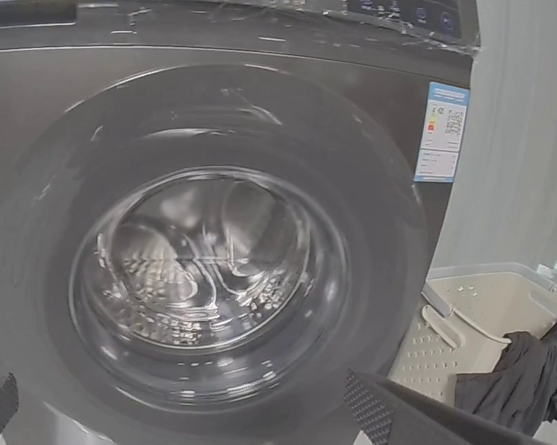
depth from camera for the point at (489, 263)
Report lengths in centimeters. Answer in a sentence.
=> Looking through the camera, the point at (489, 263) is about 141.3 cm away.
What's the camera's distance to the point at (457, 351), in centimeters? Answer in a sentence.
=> The point at (457, 351) is at a depth of 63.9 cm.
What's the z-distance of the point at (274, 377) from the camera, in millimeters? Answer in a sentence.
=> The distance from the camera to the point at (274, 377) is 445 mm.
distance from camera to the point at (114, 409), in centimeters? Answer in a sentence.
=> From the lens, the point at (114, 409) is about 38.1 cm away.
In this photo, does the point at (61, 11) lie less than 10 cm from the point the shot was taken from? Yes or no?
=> No
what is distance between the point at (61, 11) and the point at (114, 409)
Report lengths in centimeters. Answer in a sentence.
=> The Euclidean distance from the point at (61, 11) to the point at (114, 409) measures 44.9 cm.
